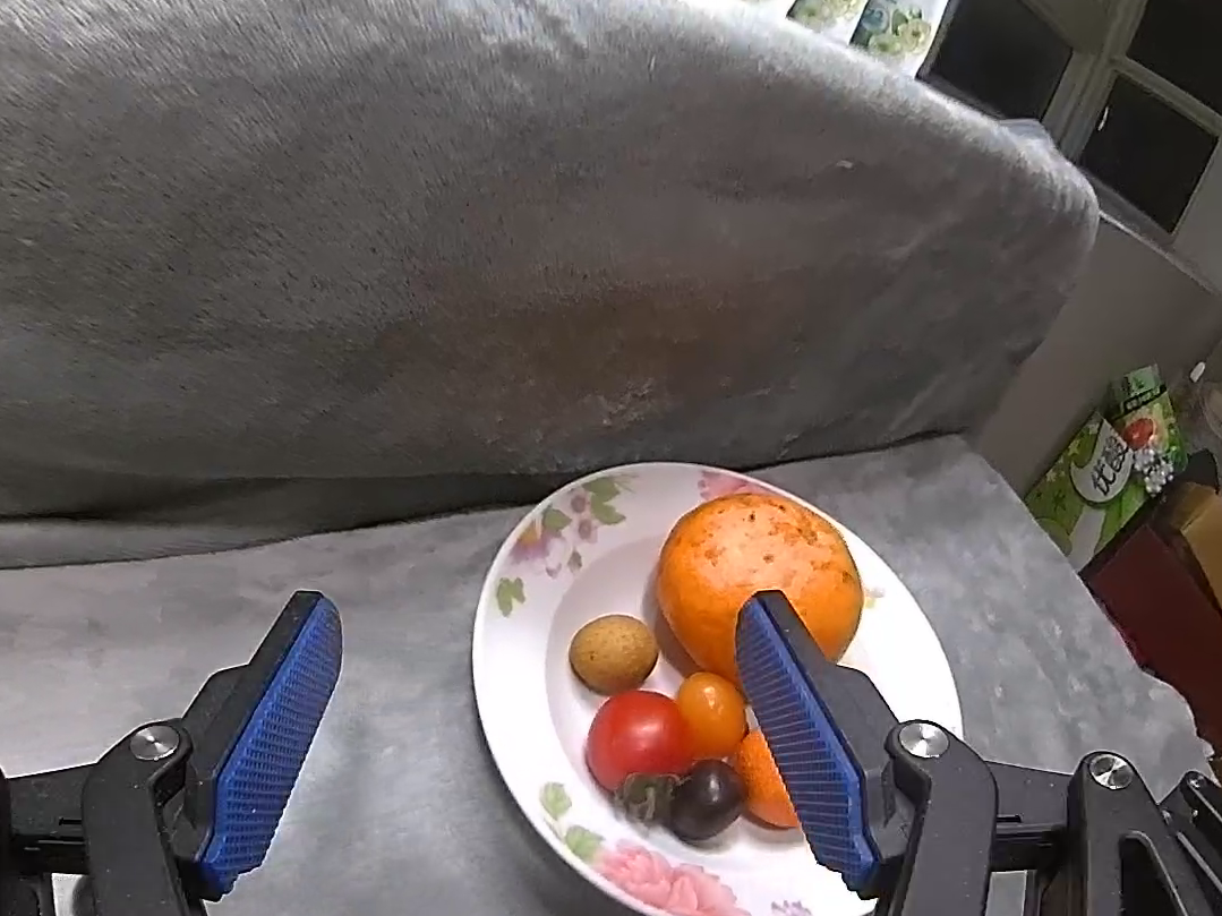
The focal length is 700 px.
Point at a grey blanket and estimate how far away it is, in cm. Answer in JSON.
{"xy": [190, 211], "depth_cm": 13.9}
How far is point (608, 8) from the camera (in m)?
0.16
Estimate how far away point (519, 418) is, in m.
0.23
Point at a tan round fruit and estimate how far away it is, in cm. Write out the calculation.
Location: (612, 650)
Endpoints: (571, 666), (655, 641)
Size in the image = sqrt((655 - 571)^2 + (666 - 641)^2) = 88 px
Actual size: about 2.8 cm
Depth = focal length * actual size / size in the image = 700 * 2.8 / 88 = 22.3 cm
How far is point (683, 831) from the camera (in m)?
0.18
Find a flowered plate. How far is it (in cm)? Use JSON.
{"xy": [581, 558], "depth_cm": 24.0}
